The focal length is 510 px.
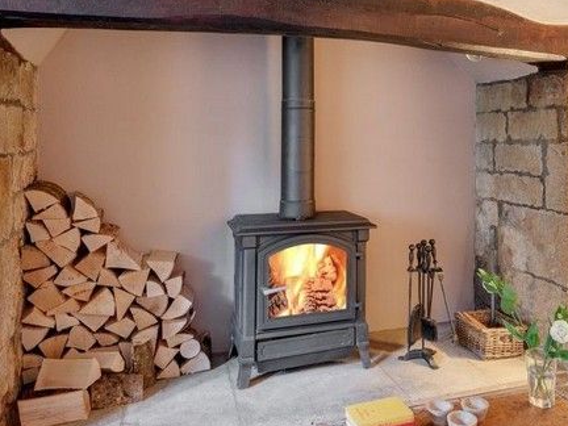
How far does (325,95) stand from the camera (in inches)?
121

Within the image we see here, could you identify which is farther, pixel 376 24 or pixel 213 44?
pixel 213 44

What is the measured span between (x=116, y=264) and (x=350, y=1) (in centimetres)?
168

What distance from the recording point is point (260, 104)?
3.01 m

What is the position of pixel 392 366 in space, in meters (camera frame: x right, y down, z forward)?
(0.60, 0.82, 2.76)

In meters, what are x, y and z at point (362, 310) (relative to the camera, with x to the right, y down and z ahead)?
(0.43, 0.53, 2.76)

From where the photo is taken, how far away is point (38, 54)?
2.62m

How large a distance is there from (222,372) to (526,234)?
184 cm

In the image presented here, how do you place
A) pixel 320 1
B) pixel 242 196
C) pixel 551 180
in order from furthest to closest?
pixel 242 196 → pixel 551 180 → pixel 320 1

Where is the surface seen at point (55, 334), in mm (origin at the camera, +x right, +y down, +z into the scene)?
(-1042, 561, 2665)

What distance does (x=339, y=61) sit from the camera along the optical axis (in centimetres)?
308

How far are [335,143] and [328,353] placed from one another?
48.4 inches

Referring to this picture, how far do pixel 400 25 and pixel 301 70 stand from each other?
31.1 inches

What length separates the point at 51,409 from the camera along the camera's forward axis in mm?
2421

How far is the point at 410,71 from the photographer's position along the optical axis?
3.17m

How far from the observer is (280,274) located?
2.73 meters

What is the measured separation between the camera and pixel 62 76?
9.38 ft

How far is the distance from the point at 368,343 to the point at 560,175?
1.41 metres

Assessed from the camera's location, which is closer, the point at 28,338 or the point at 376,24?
the point at 376,24

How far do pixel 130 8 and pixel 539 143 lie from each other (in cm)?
209

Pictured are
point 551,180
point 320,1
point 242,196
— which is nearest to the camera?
point 320,1

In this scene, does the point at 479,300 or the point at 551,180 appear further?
the point at 479,300

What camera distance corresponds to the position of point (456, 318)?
3.05 metres
